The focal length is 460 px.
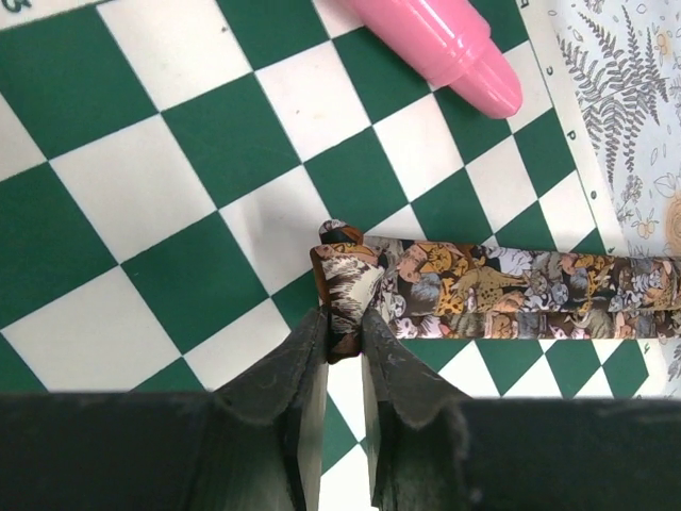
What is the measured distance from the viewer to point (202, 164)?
0.161 m

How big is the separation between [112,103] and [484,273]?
15.9 centimetres

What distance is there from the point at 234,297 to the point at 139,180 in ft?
0.167

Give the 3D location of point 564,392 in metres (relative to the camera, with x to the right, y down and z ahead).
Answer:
(0.126, 0.077, 0.251)

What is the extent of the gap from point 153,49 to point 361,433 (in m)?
0.165

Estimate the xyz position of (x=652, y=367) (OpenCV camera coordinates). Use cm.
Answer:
(20.5, 7.4, 29.2)

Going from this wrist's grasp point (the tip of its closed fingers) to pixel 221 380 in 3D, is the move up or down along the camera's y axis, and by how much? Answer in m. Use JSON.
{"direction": "down", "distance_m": 0.025}

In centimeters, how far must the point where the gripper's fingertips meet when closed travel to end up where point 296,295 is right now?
3.4

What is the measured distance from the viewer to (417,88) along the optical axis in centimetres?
20.3

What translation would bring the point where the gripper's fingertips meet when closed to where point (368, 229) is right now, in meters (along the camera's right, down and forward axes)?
(0.010, -0.031, 0.043)

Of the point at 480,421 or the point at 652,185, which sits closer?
the point at 480,421

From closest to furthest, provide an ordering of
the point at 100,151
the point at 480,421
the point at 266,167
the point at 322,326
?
the point at 480,421 < the point at 322,326 < the point at 100,151 < the point at 266,167

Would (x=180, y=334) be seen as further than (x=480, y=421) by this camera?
Yes

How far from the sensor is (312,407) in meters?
0.085

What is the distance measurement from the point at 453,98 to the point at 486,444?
0.205 meters

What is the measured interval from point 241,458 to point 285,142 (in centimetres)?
14.4

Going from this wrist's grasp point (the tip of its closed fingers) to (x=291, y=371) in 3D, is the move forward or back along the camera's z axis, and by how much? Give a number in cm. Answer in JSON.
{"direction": "back", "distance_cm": 5.9}

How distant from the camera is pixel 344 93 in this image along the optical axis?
0.610 ft

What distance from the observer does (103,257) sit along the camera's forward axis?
14.7 cm

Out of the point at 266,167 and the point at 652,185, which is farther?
the point at 652,185

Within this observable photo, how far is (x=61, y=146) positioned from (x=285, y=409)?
0.121m

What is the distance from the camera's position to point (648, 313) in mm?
273

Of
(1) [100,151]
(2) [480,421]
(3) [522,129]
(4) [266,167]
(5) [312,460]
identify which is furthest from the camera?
(3) [522,129]

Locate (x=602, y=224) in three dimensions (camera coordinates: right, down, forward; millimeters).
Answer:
(155, -19, 265)

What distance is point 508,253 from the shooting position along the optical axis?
0.694ft

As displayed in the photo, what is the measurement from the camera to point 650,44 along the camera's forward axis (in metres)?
0.289

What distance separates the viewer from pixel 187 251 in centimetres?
15.9
